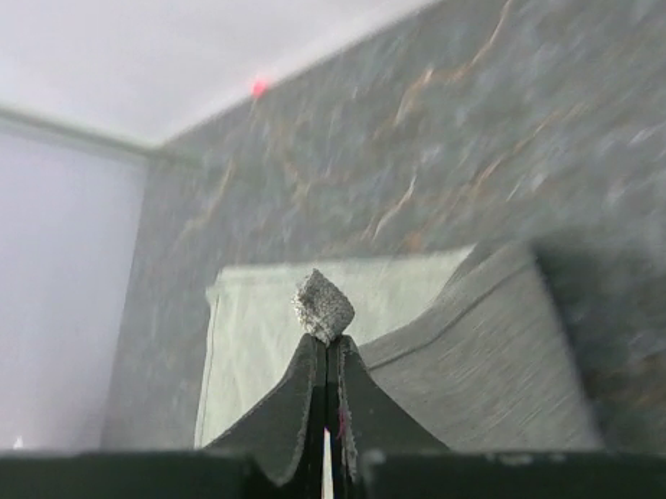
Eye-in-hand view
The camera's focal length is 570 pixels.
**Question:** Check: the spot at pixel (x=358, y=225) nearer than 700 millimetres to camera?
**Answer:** Yes

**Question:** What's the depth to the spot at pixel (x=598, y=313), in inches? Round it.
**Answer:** Around 8 inches

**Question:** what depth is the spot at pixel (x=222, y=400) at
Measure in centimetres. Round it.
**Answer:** Around 45 centimetres

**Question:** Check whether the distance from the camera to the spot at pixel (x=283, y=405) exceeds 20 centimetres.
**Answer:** No

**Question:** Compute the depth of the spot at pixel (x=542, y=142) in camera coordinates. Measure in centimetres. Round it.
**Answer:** Around 23 centimetres

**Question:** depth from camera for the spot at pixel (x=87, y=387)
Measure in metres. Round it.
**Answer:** Around 0.84 metres

